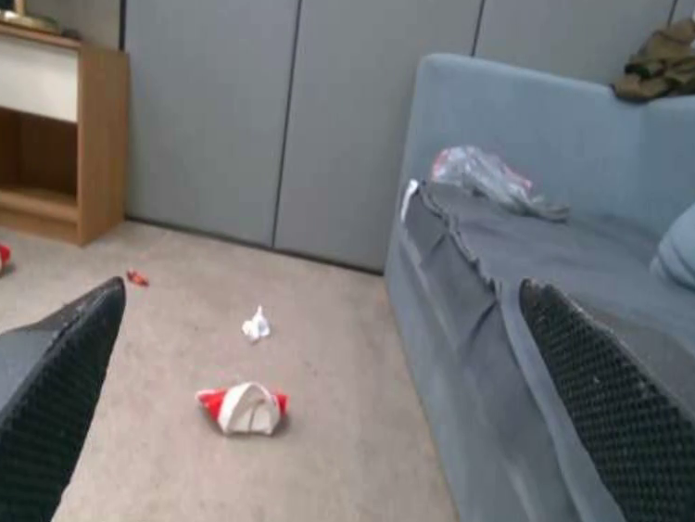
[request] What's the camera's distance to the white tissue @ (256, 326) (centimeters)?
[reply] 104
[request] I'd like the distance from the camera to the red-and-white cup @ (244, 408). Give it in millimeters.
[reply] 735
